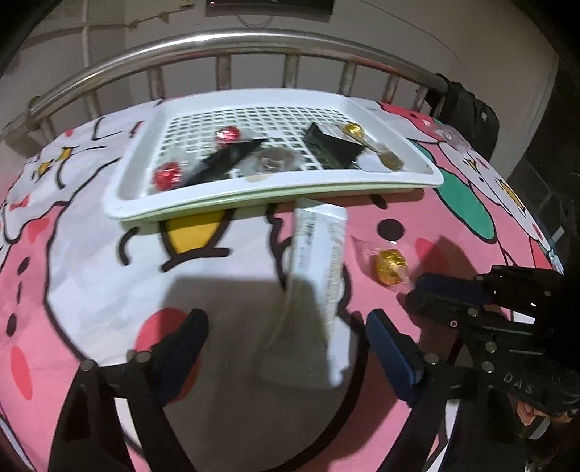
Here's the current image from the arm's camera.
[request] I'd like the distance from the camera to the point at (183, 228).
[reply] Approximately 0.154 m.
[request] Depth difference? the point at (459, 273) vs. the point at (319, 435).
[reply] Approximately 0.072 m.
[request] How much farther away does the point at (348, 135) sit than the point at (259, 216)?
[reply] Around 0.044 m, I think.
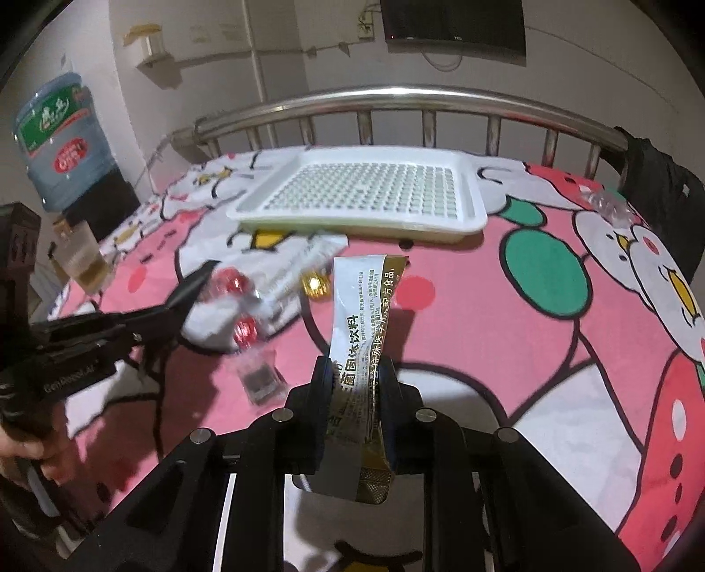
[request] I'd like the distance from the camera to the point at (519, 304).
[reply] Approximately 0.213 m.
[request] Depth difference? the point at (309, 221) vs. the point at (454, 368).
[reply] Approximately 0.098 m.
[request] How much farther away does the point at (376, 75) sit than the point at (566, 188)?
[reply] Around 0.787 m, I think.
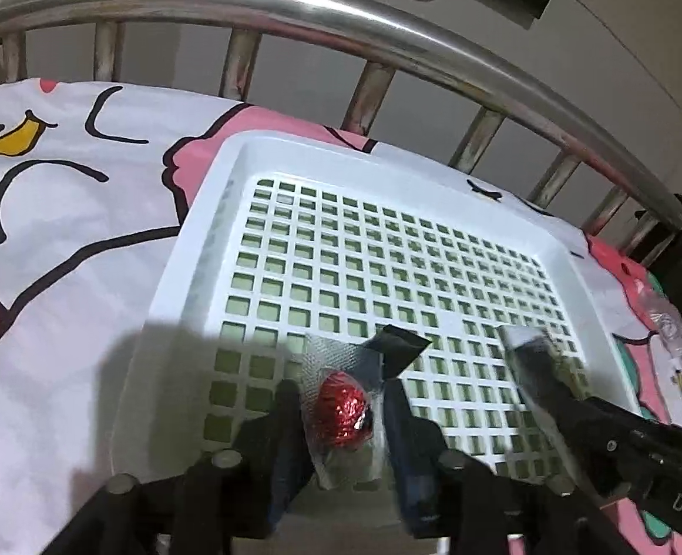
[request] I'd like the distance from the camera to the point at (454, 74).
[reply] Approximately 0.310 m.
[request] Depth difference? the point at (149, 183) vs. the point at (335, 516).
[reply] Approximately 0.098 m.
[request] How much farther away does the point at (608, 203) sit than the point at (440, 243)?
[reply] Around 0.187 m, I think.
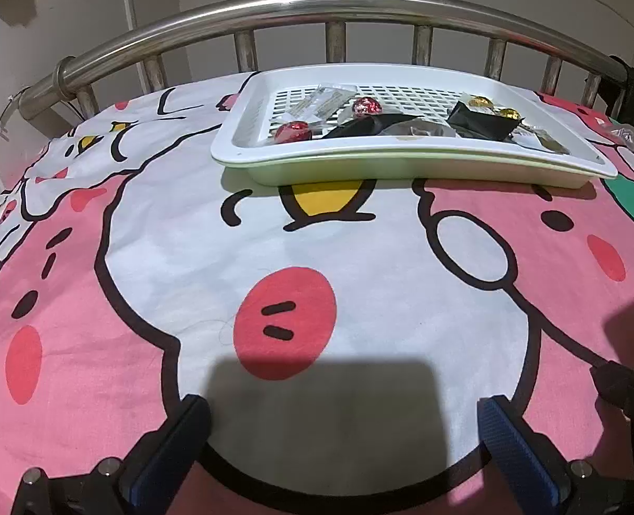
[request] I'd like the distance from the camera to the point at (304, 501).
[reply] Approximately 0.083 m.
[request] How much farther away does the point at (80, 186) sit than the point at (111, 427)?
[reply] Around 0.144 m, I think.
